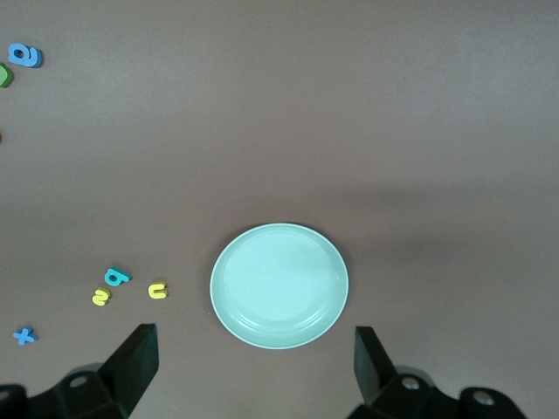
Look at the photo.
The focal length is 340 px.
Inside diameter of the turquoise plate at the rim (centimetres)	19
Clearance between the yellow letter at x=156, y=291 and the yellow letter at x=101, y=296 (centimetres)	6
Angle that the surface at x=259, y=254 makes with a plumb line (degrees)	88
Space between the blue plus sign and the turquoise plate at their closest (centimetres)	28
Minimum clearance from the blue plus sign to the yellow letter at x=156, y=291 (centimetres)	19
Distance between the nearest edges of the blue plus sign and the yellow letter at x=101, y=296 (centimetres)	11
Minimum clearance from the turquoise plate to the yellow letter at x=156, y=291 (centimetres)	7
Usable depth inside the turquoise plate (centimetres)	2
